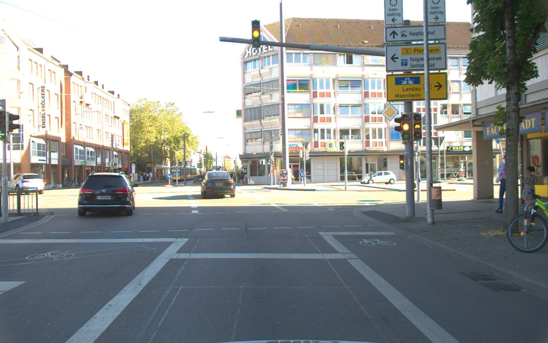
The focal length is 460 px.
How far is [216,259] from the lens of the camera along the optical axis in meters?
7.69

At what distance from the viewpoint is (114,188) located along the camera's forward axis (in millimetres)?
14913

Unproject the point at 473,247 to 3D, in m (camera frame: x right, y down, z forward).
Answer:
(3.63, 1.38, 8.56)

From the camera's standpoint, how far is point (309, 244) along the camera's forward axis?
30.7 feet

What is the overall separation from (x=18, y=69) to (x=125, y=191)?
171ft

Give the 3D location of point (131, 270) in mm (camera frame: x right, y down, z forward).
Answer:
(-2192, 1438, 6865)

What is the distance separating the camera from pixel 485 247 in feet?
27.8

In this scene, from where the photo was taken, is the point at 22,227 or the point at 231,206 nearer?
the point at 22,227

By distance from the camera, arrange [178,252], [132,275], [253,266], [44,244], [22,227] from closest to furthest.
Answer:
1. [132,275]
2. [253,266]
3. [178,252]
4. [44,244]
5. [22,227]

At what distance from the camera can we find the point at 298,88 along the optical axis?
58.5 meters

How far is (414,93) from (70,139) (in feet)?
226

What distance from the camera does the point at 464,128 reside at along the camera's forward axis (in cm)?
1950

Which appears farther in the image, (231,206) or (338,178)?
(338,178)

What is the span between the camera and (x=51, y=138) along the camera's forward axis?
64.7 m

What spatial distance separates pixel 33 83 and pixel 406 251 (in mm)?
62691

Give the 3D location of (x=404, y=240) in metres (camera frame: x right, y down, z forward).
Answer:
(2.76, 1.51, 10.11)

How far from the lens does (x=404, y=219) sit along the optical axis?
13.8 metres

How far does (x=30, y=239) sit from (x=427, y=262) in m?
8.10

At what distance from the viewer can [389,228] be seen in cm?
1207

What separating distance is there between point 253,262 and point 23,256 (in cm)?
397

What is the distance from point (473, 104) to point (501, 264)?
48.7 ft

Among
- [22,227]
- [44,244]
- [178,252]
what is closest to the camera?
[178,252]
